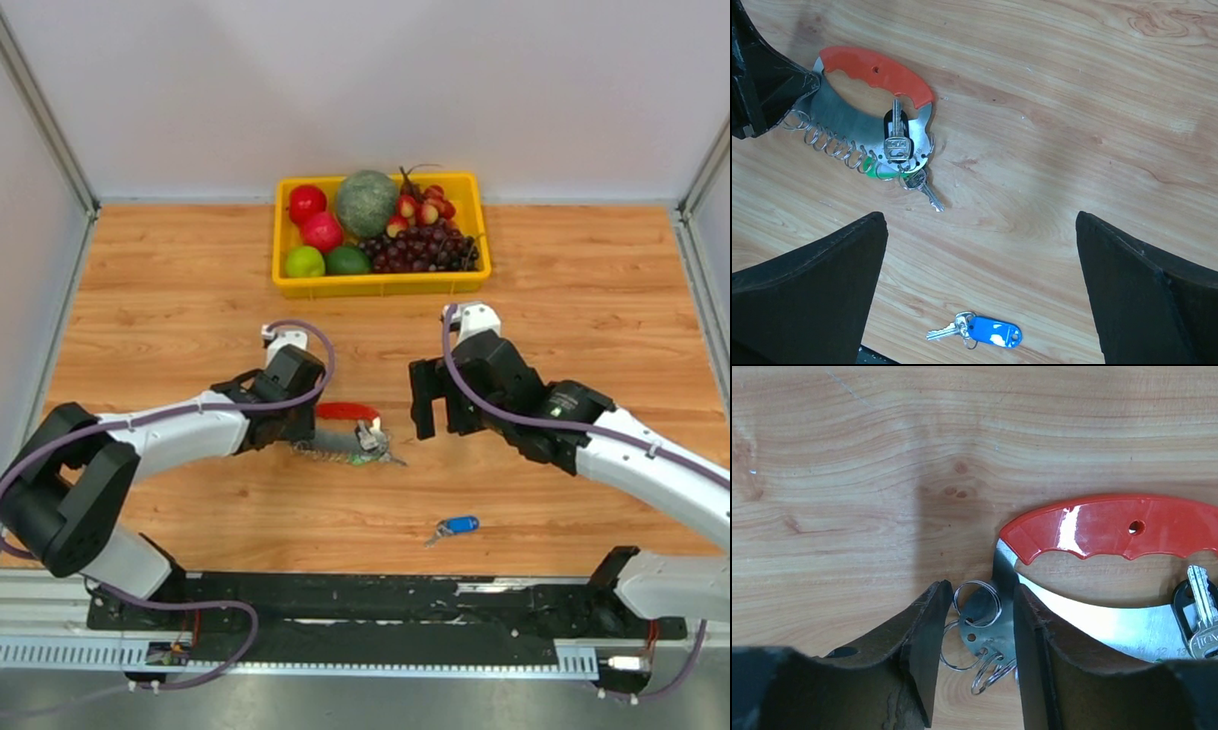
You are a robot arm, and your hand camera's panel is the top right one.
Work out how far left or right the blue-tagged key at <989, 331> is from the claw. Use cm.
Roughly 1.3 cm to the right.

